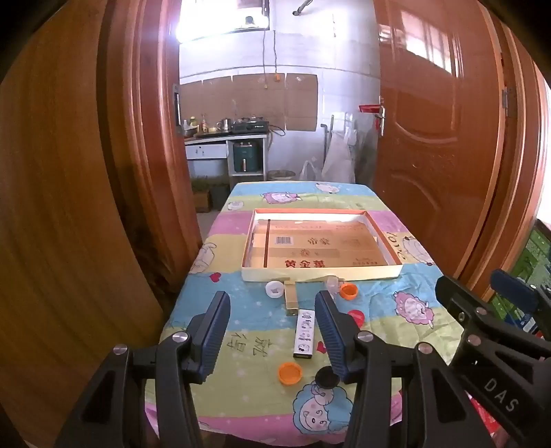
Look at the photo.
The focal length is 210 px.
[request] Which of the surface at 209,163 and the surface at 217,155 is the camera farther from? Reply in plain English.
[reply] I'd go with the surface at 209,163.
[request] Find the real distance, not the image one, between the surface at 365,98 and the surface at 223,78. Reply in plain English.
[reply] Best guess: 5.1 feet.
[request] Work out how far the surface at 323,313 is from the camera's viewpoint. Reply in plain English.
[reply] Roughly 0.3 feet from the viewpoint.
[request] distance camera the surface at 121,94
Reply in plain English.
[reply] About 0.6 feet from the camera.
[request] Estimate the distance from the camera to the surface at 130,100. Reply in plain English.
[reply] The surface at 130,100 sits about 0.6 feet away.
